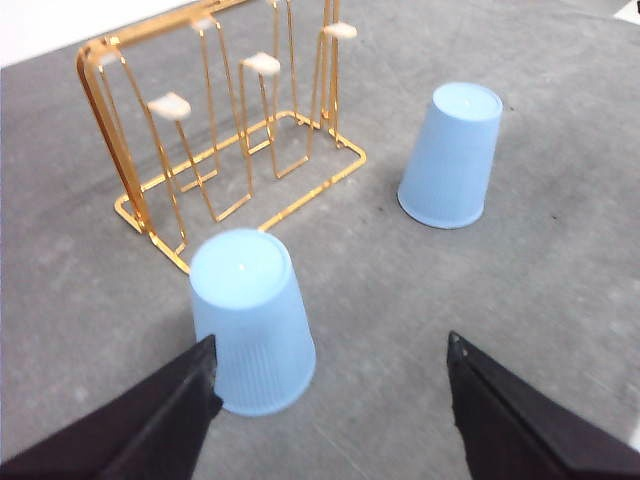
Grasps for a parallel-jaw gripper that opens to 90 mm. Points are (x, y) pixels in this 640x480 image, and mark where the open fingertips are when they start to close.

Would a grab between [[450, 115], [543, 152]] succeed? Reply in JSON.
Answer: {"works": false, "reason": "finger_hits_object"}

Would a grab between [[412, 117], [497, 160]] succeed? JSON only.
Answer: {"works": true}

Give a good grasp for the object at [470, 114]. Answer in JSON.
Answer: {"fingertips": [[408, 127], [508, 147]]}

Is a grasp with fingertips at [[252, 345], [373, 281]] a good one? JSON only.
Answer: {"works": false, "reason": "finger_hits_object"}

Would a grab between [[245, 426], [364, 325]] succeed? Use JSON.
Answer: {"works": false, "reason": "misses"}

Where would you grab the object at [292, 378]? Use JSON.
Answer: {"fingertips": [[177, 325], [315, 291]]}

